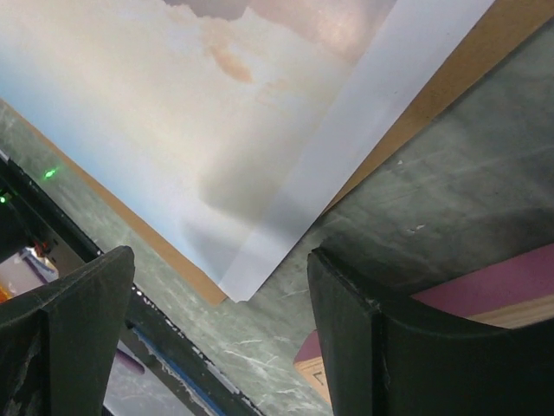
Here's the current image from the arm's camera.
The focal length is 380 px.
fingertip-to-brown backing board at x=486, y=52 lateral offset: right 2.4 in
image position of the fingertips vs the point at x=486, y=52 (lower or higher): lower
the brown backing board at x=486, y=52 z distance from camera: 3.2 in
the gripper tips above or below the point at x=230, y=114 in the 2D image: below
